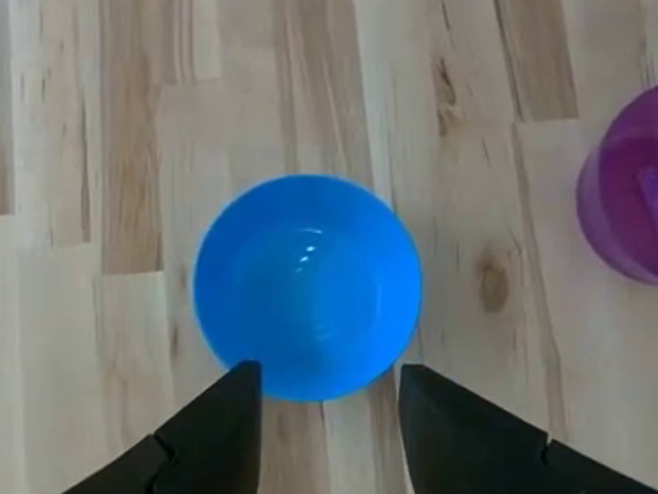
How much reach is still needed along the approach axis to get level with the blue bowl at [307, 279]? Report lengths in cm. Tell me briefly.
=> That'd be 23.1 cm.
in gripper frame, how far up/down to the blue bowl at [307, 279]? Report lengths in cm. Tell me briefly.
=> It's 5.0 cm down.
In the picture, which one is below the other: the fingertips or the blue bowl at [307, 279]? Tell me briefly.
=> The fingertips appear below the blue bowl at [307, 279] in the picture.
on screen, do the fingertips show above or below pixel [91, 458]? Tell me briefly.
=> In the photo, the fingertips are above pixel [91, 458].
